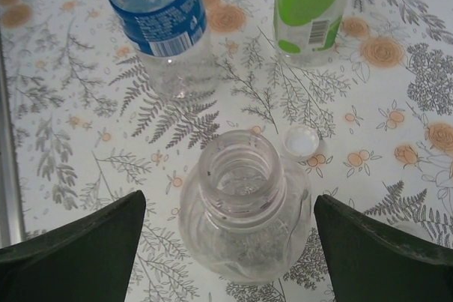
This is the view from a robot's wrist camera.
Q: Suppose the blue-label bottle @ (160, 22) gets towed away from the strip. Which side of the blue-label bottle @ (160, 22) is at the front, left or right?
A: right
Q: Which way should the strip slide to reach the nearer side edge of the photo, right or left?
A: left
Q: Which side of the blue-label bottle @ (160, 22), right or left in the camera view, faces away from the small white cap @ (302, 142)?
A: left
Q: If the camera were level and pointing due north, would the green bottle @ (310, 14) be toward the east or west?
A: east
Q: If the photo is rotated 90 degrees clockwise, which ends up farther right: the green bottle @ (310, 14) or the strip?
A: the green bottle
